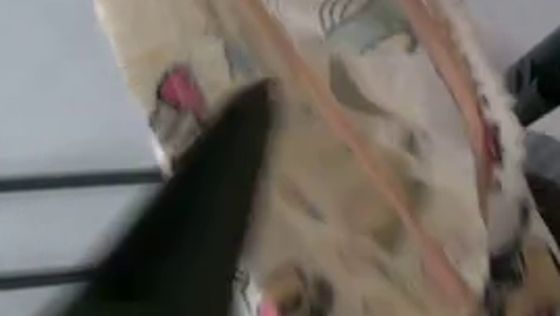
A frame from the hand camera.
- How far away from the viewer does pixel (19, 75) sit? I need it in m. Just the number.
= 1.117
- what's the real distance pixel (80, 161) to pixel (17, 46)
I need it in m. Just the number.
= 0.201
- Say whether pixel (556, 208) is located less than 0.6 meters from the camera that shot this.
= no
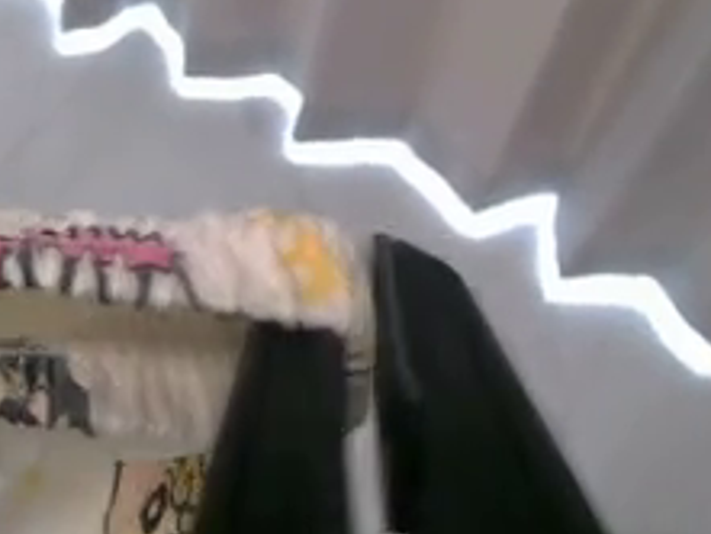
- How far away from the viewer does pixel (120, 33) sit? I need it in m. Just the number.
= 1.419
- what's the real distance pixel (120, 33) to pixel (706, 136)
I need it in m. Just the number.
= 0.768
- Say whether pixel (490, 139) is located less than 2 meters from the camera that shot this.
= yes
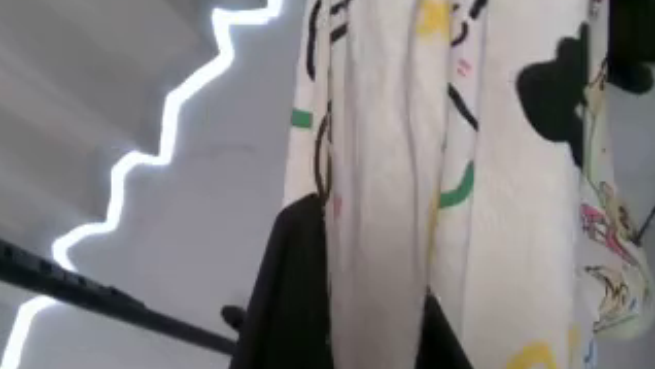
- How far away from the viewer does pixel (60, 240) sit? I need it in m. Just the number.
= 1.365
- what's the real distance pixel (651, 153) to pixel (122, 79)
I need it in m. Just the number.
= 0.940
- Say whether pixel (623, 157) is located less than 0.6 meters from the camera that shot this.
= no
